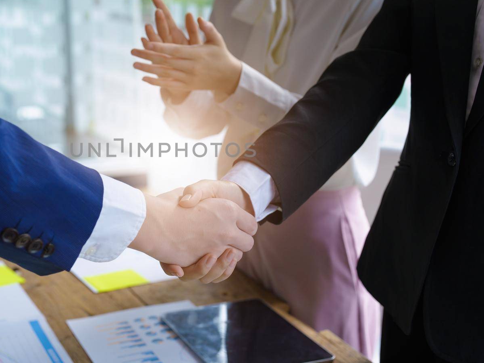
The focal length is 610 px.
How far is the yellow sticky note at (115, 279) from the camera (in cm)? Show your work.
Endpoints: (86, 285), (142, 276)
Real span ≈ 13.2 cm
Span in the image = √((142 − 86)² + (285 − 276)²) = 57 px
Distance = focal length × real span / span in the image = 610 × 13.2 / 57 = 141.3 cm
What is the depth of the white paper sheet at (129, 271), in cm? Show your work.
Endpoints: (71, 270), (174, 278)
Real span ≈ 25.6 cm
Span in the image = √((174 − 71)² + (278 − 270)²) = 103 px
Distance = focal length × real span / span in the image = 610 × 25.6 / 103 = 151.6 cm
